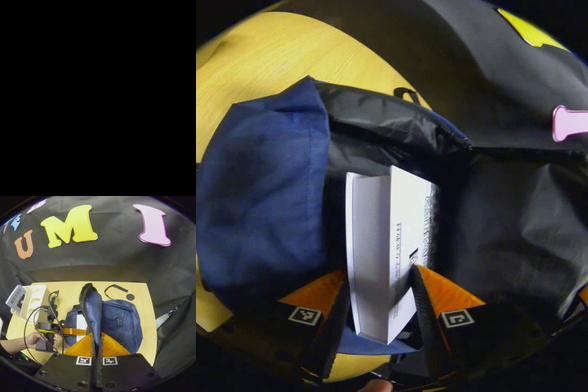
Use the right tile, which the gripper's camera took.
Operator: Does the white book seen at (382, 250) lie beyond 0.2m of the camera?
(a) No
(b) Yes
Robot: (a)
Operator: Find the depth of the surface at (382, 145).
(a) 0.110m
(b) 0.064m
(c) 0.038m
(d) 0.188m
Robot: (d)
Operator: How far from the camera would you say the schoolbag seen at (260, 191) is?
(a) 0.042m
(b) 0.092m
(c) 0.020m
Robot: (b)
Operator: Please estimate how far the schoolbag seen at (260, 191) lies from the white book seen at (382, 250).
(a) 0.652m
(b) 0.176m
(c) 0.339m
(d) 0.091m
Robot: (d)
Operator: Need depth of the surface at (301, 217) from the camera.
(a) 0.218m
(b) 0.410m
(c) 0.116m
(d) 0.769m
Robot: (c)
